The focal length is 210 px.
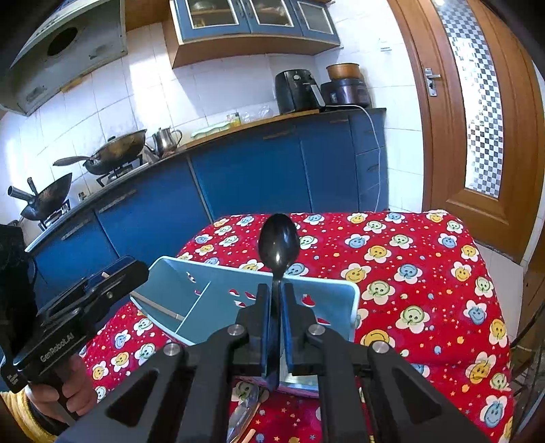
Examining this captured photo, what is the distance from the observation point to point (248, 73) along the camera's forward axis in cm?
104.0

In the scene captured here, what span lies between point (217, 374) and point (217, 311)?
13.6 cm

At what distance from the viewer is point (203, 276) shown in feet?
0.603

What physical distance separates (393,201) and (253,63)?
4.618 feet

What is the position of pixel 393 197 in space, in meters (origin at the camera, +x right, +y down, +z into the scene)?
(0.910, -0.296, 1.368)

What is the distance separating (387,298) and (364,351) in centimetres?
17.6

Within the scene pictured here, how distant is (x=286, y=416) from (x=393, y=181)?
5.125ft

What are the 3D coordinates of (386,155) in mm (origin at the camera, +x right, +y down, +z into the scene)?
(801, -574, 1242)

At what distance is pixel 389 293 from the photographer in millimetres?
216

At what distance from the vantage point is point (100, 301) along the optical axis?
0.328ft

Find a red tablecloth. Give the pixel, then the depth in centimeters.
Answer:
[426,272], 22.1 centimeters

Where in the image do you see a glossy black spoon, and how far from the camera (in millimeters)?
(278, 243), 140 millimeters

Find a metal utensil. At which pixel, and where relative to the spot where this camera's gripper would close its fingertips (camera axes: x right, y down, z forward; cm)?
[244,412], offset (-2.8, 12.6, 1.1)

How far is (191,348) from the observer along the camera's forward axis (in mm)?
68

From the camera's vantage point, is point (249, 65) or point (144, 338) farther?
point (249, 65)

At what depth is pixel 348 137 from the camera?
0.992 m

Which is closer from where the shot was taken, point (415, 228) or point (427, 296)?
point (427, 296)

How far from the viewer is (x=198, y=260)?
38.7 cm

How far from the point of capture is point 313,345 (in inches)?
2.85

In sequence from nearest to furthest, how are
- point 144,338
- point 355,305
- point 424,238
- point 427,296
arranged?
point 355,305 < point 427,296 < point 144,338 < point 424,238
